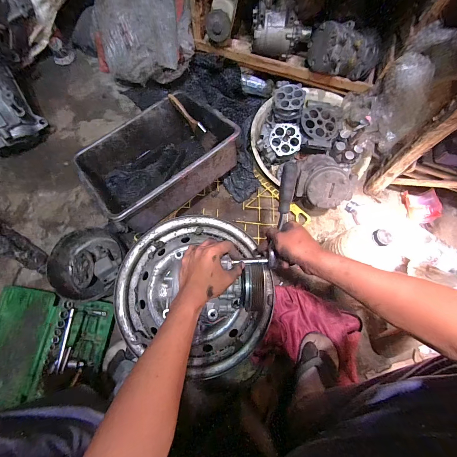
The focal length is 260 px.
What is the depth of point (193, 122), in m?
0.787
